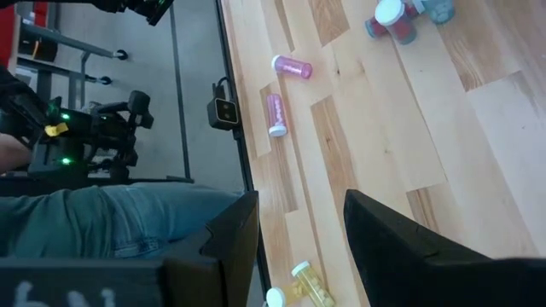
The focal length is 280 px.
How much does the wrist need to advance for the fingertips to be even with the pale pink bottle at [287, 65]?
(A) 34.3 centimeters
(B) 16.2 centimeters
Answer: A
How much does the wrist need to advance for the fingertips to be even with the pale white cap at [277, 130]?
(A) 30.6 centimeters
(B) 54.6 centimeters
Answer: A
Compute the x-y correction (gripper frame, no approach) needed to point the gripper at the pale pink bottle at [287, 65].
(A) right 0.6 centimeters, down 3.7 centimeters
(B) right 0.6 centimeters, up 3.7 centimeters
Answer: B
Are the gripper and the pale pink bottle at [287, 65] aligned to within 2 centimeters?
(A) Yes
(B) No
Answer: B
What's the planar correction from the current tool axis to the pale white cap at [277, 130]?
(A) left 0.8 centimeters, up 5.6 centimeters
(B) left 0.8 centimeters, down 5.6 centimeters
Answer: B
